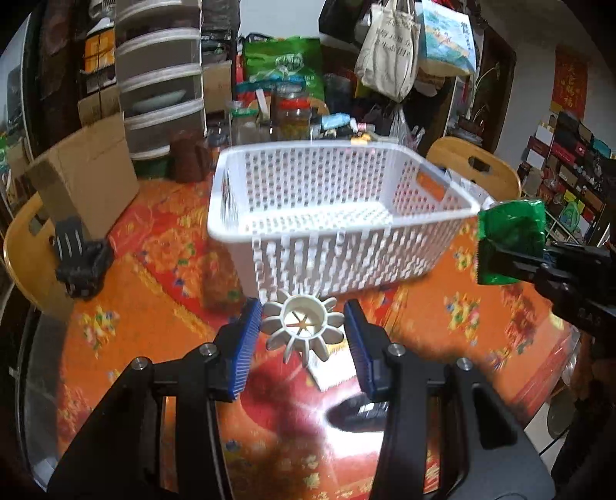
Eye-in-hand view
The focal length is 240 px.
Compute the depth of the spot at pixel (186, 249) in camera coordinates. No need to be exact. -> Maybe 333 mm.
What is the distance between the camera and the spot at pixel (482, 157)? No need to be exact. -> Close to 618 mm.
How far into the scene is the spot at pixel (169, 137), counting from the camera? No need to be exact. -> 436 mm, roughly.
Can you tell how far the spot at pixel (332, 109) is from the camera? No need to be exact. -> Approximately 1089 mm.
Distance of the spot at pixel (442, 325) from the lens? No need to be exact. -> It's 252 mm away.
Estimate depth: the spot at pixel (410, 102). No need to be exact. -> It's roughly 881 mm from the lens.
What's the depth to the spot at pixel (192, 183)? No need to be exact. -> I'd say 488 mm.
